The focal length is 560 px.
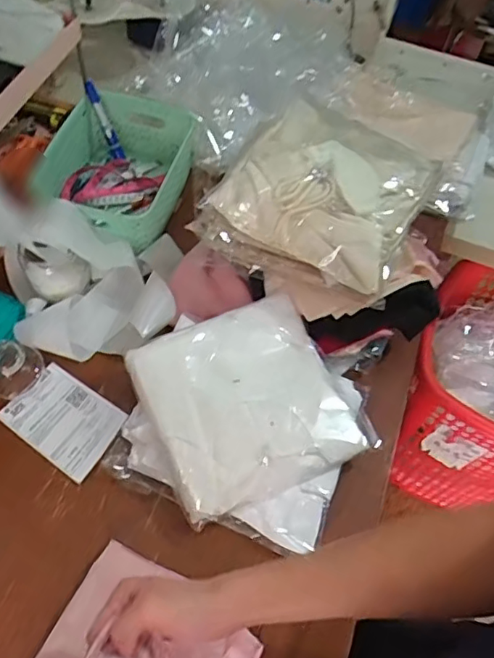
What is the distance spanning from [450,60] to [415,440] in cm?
83.1

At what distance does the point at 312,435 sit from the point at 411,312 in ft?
0.734

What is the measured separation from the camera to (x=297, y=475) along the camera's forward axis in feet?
2.186

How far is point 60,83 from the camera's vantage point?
44.69 inches

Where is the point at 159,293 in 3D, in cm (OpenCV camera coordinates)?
(-12.6, -5.1, 80.7)

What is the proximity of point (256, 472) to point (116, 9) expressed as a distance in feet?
2.928

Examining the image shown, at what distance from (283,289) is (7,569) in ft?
1.572

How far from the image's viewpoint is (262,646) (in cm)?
59.5

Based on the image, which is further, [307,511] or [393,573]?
[307,511]

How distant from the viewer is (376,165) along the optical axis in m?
0.745

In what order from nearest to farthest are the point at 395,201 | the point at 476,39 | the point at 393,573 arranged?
the point at 393,573 < the point at 395,201 < the point at 476,39

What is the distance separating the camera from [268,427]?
0.678 meters

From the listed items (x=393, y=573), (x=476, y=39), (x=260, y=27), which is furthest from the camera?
(x=476, y=39)

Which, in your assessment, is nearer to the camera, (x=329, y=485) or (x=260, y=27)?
(x=329, y=485)

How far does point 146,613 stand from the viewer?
42.6 centimetres

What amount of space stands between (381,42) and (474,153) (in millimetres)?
287

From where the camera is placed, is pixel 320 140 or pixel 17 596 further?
pixel 320 140

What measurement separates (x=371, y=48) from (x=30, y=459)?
961 millimetres

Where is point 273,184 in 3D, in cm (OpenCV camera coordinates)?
(3.4, -18.8, 74.0)

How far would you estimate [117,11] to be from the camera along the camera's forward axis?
3.475 ft

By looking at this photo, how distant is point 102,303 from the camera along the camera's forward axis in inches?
32.19

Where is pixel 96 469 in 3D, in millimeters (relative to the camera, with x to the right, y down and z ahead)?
(-188, 177, 697)

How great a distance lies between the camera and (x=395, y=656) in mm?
511
